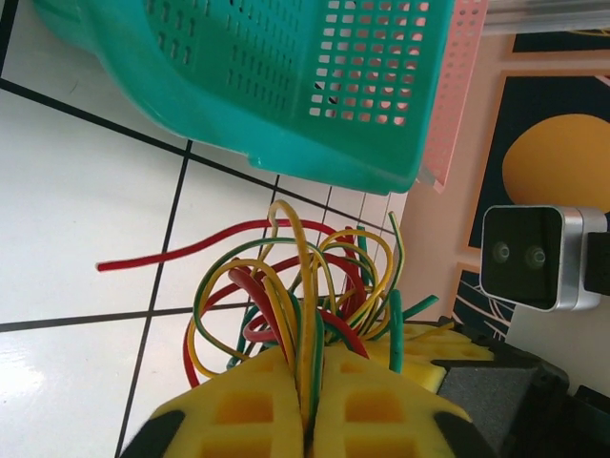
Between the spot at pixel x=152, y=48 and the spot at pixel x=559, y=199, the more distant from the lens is the spot at pixel x=559, y=199.
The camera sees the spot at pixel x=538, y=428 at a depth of 12.9 centimetres.
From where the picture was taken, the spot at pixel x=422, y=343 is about 13.6 centimetres away.
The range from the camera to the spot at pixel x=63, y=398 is 19.3 centimetres.
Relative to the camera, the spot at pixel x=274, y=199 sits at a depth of 32.0 centimetres.
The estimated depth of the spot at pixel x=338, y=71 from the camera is 30.1 centimetres.
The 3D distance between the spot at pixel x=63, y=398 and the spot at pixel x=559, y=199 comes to 69.5 centimetres.
